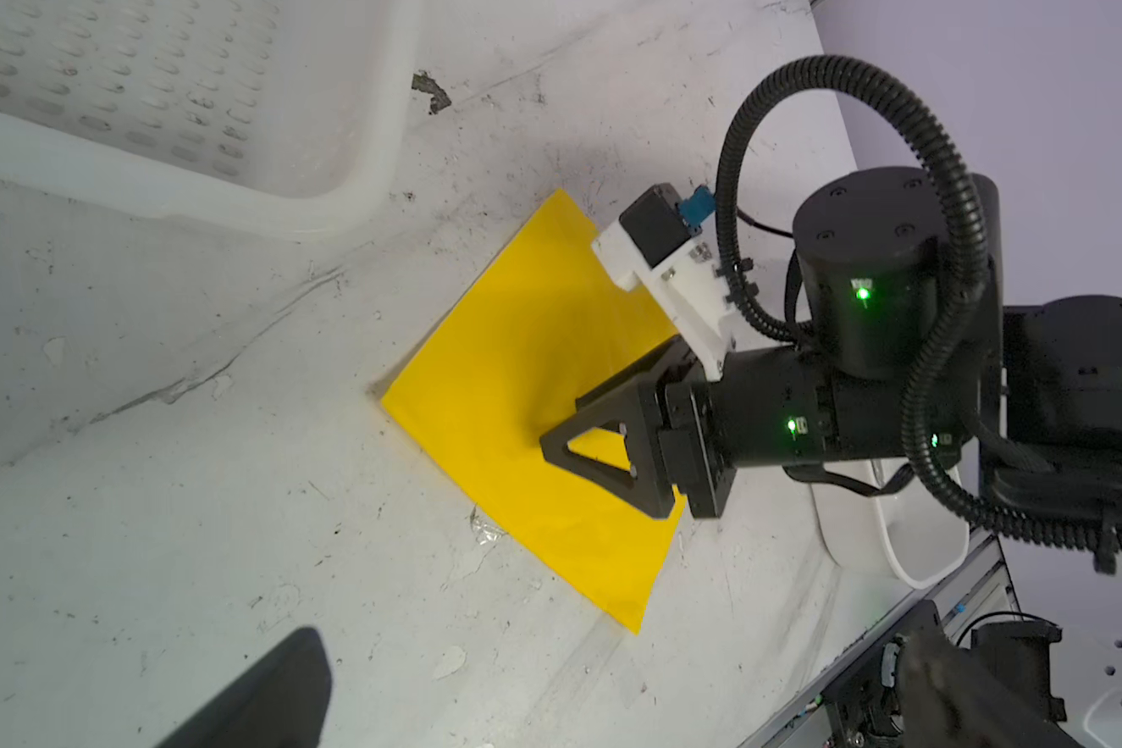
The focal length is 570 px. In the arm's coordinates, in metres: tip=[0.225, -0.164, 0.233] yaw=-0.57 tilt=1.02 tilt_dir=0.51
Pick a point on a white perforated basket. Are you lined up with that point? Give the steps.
White perforated basket: pixel (119, 22)
Where the gripper would land, going straight down: (311, 619)
Offset right in the image ~ -0.126 m
Offset up in the image ~ 0.239 m
Image right, in the arm's axes = (cos(yaw), sin(yaw)) = (cos(-0.57), sin(-0.57)) = (0.842, -0.540)
Image up, in the arm's axes = (-sin(yaw), cos(yaw)) = (0.540, 0.842)
Move = offset right * image right + offset up * image up = -0.126 * (0.842, -0.540) + 0.239 * (0.540, 0.842) = (0.023, 0.269) m
New position = tip + move = (0.225, -0.164) + (0.023, 0.269) = (0.248, 0.105) m
Length of the move = sqrt(0.023**2 + 0.269**2) = 0.270 m
Lined up (within 0.02 m)? 0.270 >= 0.02, so no
